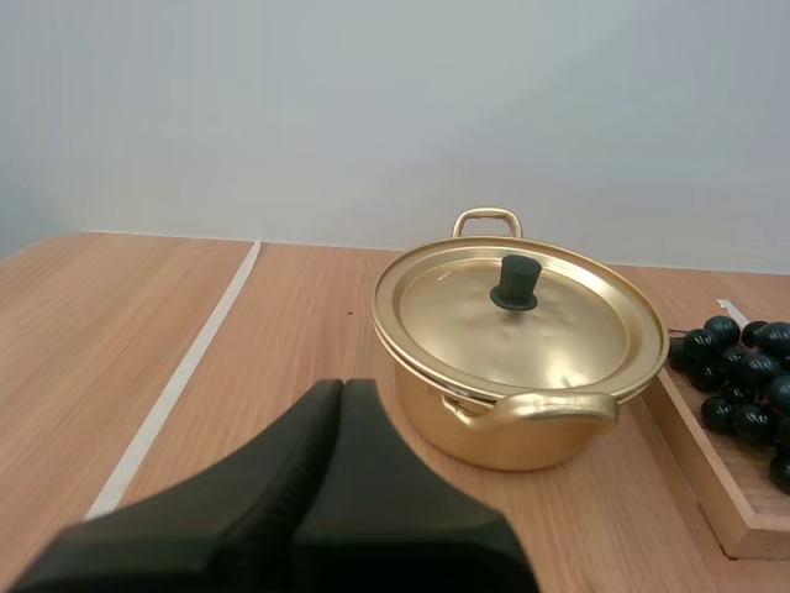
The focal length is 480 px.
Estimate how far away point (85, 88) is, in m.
0.422
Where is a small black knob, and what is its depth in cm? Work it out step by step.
Pixel: (514, 295)
Edge pixels: (511, 309), (519, 256)
Apparent size = sqrt((519 - 511)**2 + (309 - 256)**2) = 54 px
Physical size ~ 3.2 cm
Depth = focal length * physical size / apparent size = 480 * 3.2 / 54 = 28.4 cm
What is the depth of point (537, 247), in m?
0.348
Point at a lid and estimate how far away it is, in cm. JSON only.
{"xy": [495, 315], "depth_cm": 27.7}
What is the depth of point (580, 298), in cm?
30.4
